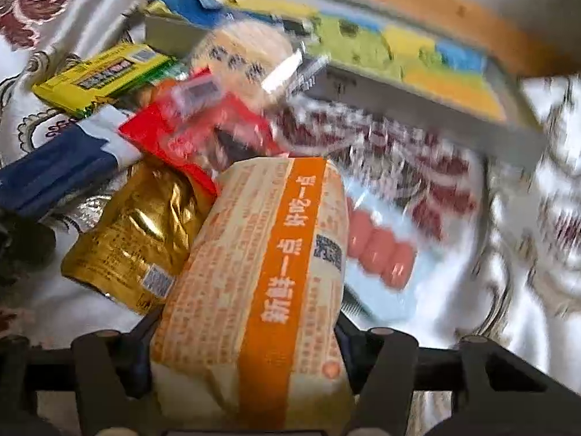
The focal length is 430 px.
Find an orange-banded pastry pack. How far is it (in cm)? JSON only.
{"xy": [244, 342], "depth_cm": 9.5}
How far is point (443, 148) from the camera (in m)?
0.300
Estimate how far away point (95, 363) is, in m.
0.079
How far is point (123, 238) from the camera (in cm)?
20.0
